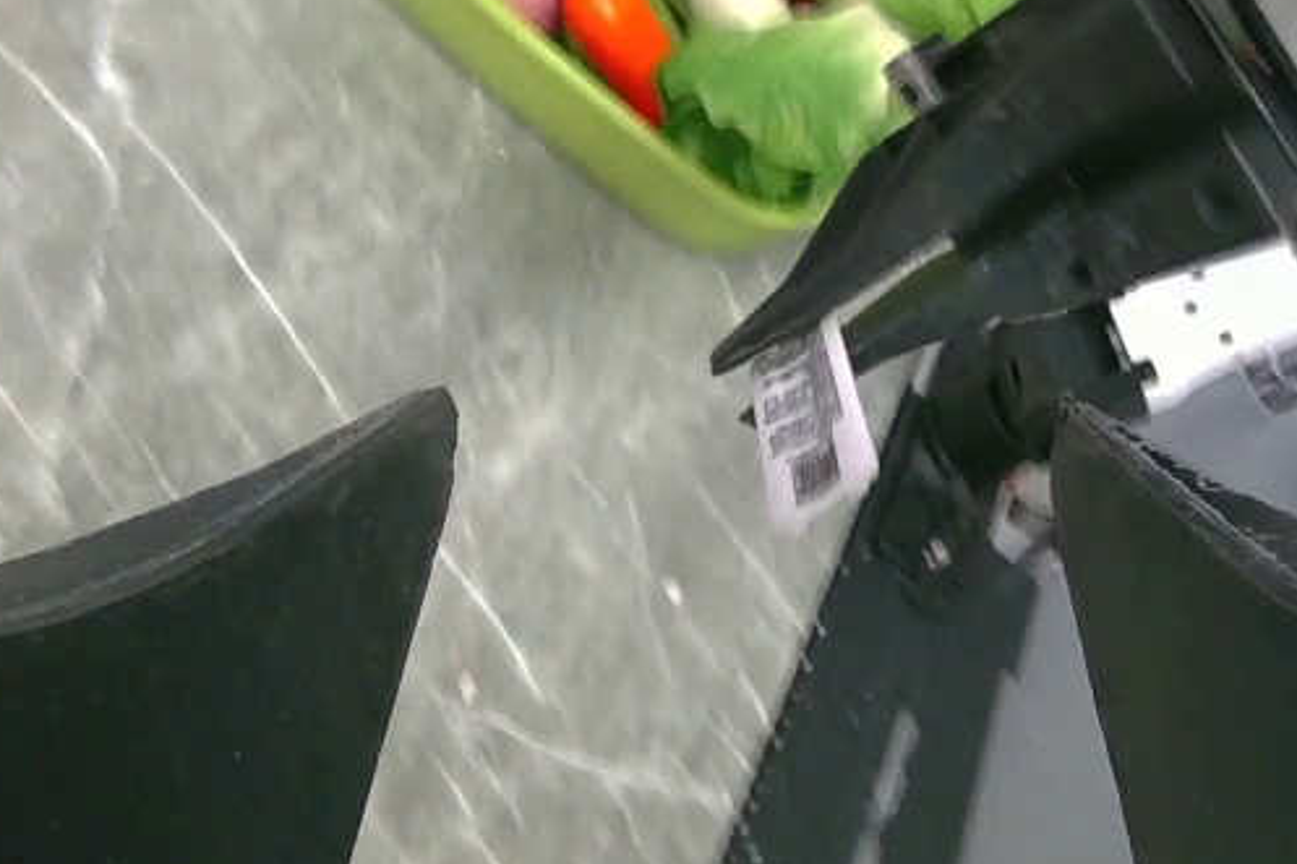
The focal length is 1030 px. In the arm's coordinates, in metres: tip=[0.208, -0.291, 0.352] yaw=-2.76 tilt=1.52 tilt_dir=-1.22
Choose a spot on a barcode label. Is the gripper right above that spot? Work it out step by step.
Barcode label: pixel (810, 424)
Where the gripper would land: (349, 795)
Gap right in the picture ~ 0.032 m
Gap up in the picture ~ 0.028 m
Picture right, in the arm's axes = (cos(yaw), sin(yaw)) = (cos(-2.76), sin(-2.76)) = (-0.928, -0.372)
Picture up, in the arm's axes = (-sin(yaw), cos(yaw)) = (0.372, -0.928)
Move = gap right * picture right + gap up * picture up = 0.032 * (-0.928, -0.372) + 0.028 * (0.372, -0.928) = (-0.019, -0.038) m
Goal = tip + move = (0.208, -0.291) + (-0.019, -0.038) = (0.189, -0.329) m
Length of the move = sqrt((-0.019)**2 + (-0.038)**2) = 0.042 m
Lined up (within 0.02 m)? 0.042 >= 0.02, so no
